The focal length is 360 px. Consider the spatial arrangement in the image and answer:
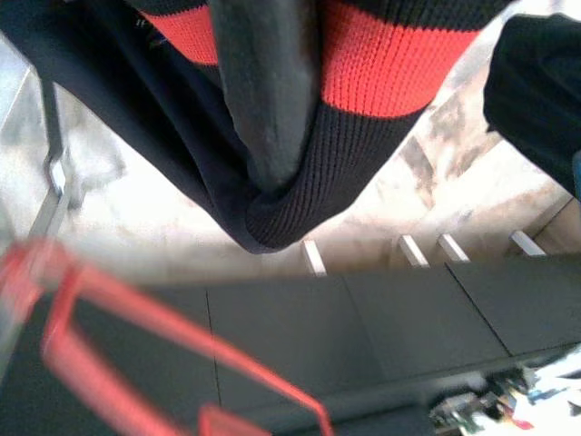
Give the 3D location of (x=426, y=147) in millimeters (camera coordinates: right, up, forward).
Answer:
(408, 229, 1102)

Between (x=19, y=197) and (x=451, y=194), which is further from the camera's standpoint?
(x=451, y=194)

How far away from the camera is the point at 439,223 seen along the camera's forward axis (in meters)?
1.402

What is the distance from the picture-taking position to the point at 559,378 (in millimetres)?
1082

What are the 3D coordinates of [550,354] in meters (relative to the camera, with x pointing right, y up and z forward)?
(0.751, -0.380, 1.050)

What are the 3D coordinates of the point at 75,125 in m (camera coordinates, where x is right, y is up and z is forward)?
(-0.475, 0.215, 0.801)

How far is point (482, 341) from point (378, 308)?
0.317m

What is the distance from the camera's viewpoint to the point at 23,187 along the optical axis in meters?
0.850

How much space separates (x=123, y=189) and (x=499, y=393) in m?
1.182

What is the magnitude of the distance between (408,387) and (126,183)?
86.3 cm

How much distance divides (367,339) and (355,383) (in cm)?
12.3

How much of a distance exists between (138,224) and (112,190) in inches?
5.00

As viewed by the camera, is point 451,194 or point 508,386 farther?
point 451,194

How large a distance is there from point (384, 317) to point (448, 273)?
1.118 ft

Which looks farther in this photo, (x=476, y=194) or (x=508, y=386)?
(x=476, y=194)

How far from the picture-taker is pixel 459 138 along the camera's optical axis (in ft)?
3.696

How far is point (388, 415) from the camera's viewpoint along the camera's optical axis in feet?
3.094

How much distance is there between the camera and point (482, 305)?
3.656ft

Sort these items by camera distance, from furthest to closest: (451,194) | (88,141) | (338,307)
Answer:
(451,194)
(338,307)
(88,141)

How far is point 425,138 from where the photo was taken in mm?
1078

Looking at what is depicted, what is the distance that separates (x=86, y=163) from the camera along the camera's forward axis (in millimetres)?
854

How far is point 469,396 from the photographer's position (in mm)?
1023

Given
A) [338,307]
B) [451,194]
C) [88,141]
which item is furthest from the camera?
[451,194]
